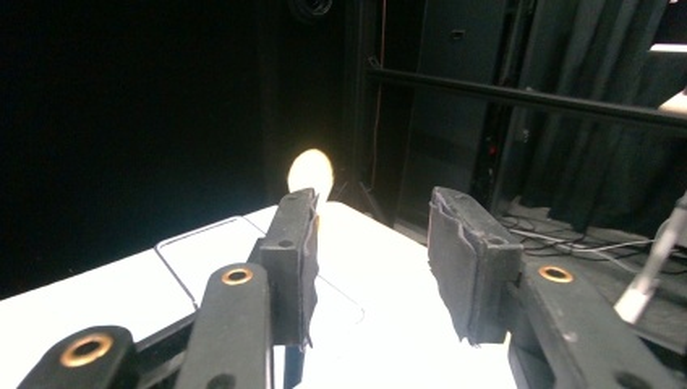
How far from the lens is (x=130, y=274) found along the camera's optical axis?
1.110 feet

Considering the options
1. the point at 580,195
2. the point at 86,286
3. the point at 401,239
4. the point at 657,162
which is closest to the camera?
the point at 86,286

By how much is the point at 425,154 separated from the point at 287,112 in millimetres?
676

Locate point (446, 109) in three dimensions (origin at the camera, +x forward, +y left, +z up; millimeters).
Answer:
(1384, -407, 334)

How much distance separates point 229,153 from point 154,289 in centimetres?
73.7

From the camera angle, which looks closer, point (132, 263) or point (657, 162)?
point (132, 263)

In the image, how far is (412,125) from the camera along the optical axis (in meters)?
1.506

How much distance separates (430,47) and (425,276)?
4.003 feet

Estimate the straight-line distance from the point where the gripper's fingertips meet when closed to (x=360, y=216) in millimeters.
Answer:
381

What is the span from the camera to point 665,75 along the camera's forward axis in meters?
1.362

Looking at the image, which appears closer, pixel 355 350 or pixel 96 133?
pixel 355 350

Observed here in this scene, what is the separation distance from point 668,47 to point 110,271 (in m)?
1.561

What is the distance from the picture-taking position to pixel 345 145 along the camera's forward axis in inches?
46.68

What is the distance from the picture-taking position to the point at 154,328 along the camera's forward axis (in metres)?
0.282

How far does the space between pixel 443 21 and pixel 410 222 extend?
2.838 feet

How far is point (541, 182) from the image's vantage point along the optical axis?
1.833 meters

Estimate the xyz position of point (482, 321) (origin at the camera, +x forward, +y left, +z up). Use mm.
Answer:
(77, -31, -28)

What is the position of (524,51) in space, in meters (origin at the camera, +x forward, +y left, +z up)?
(1.196, -0.620, 0.490)

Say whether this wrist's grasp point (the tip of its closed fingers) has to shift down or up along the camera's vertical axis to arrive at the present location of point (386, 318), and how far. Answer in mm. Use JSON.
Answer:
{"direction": "down", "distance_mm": 101}

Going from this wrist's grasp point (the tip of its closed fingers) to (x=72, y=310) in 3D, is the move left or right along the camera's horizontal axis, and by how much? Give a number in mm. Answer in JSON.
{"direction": "left", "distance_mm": 237}

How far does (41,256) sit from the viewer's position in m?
0.760

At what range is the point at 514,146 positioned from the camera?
1.315 m

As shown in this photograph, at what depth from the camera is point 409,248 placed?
16.45 inches

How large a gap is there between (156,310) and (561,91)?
1.870 metres

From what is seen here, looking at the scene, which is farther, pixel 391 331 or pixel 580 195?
pixel 580 195

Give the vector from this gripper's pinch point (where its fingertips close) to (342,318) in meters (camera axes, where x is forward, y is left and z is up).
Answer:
(0.193, 0.009, -0.101)

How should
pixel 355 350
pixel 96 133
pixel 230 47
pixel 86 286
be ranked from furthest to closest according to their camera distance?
pixel 230 47 → pixel 96 133 → pixel 86 286 → pixel 355 350
